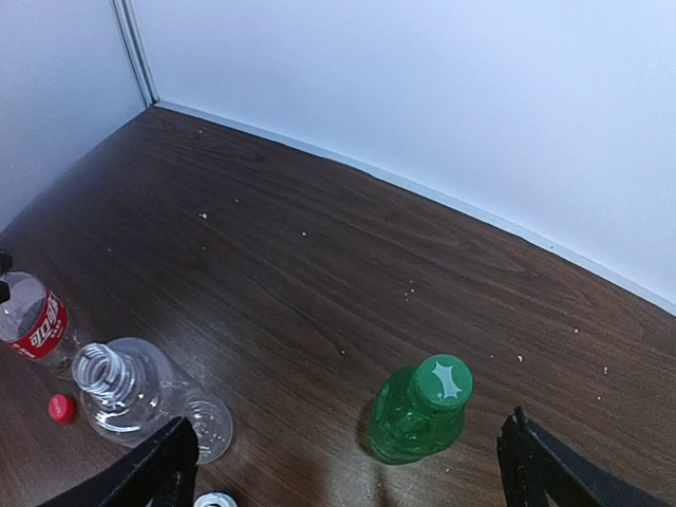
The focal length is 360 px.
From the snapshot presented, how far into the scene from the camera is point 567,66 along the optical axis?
0.275m

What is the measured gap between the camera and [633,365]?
307 millimetres

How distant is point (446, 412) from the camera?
15.4 cm

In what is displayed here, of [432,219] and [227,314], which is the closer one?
[227,314]

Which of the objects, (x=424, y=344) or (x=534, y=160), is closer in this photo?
(x=424, y=344)

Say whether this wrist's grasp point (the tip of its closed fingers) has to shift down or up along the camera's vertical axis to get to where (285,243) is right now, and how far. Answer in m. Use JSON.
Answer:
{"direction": "up", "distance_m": 0.064}

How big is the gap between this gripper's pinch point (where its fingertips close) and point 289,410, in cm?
23.0

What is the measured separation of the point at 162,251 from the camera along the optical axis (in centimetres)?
40.6

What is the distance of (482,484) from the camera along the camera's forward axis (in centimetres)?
25.2

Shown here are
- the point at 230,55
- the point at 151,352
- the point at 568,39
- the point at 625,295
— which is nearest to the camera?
the point at 151,352

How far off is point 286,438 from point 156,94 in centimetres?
72.9

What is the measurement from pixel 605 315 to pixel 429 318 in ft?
0.758

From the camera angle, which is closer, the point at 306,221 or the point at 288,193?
the point at 306,221

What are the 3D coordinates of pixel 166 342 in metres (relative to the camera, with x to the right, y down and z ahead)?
(-0.184, 0.095, 0.335)

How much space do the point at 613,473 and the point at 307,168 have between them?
0.534 meters

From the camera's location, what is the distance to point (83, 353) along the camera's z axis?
15.2 cm

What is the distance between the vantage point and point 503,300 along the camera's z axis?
0.367 meters

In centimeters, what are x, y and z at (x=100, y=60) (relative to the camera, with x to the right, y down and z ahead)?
(-48.2, -37.9, 52.9)

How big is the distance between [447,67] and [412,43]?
4.7cm

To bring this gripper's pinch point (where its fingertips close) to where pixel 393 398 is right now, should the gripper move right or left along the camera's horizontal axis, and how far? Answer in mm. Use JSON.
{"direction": "right", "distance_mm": 28}

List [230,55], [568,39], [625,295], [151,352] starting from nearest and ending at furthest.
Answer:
[151,352], [568,39], [625,295], [230,55]

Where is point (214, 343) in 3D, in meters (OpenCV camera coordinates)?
(-0.129, 0.093, 0.337)

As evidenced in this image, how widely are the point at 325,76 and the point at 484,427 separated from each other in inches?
17.70

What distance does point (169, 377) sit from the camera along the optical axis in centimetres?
18.1

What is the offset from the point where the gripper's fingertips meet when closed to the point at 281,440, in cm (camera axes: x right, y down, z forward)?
(-5.6, 11.2, 18.9)

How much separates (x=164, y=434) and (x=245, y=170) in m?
0.460

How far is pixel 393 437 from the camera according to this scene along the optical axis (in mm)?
194
